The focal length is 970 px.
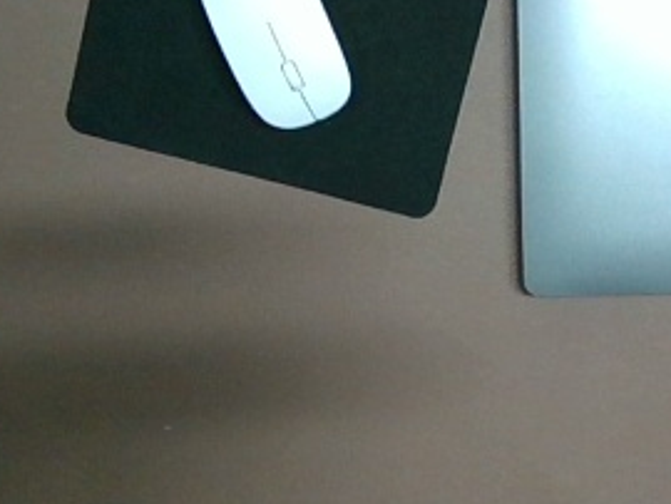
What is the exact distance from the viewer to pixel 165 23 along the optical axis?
52.7cm

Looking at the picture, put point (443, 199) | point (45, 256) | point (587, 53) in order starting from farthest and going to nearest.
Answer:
point (45, 256)
point (443, 199)
point (587, 53)

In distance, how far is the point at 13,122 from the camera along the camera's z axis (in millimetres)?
551

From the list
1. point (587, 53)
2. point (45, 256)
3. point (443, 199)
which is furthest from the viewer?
point (45, 256)

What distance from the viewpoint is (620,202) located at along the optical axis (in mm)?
504

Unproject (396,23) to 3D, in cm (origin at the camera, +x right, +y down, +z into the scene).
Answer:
(3.3, -12.2, 50.8)

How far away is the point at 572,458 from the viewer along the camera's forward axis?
21.37 inches

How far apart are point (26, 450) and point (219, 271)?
15.4 cm

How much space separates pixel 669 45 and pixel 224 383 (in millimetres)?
308

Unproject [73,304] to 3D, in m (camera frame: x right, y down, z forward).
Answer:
(-0.143, 0.027, 0.567)

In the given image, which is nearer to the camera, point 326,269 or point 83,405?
point 326,269

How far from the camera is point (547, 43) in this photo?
0.49 metres

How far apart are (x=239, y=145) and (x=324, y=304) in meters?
0.10

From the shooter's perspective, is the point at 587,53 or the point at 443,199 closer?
the point at 587,53

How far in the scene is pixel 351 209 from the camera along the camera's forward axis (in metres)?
0.53

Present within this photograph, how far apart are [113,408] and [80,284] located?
0.07m

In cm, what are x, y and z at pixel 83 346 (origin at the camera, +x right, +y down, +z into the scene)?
(-13.8, 5.1, 57.2)

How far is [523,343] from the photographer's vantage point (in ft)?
1.75

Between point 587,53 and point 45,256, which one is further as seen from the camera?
point 45,256

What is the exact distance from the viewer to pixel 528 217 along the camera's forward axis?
51.3 centimetres

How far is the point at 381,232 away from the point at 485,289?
0.07 m

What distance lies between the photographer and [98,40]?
534 millimetres

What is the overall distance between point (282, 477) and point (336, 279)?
12.0 centimetres
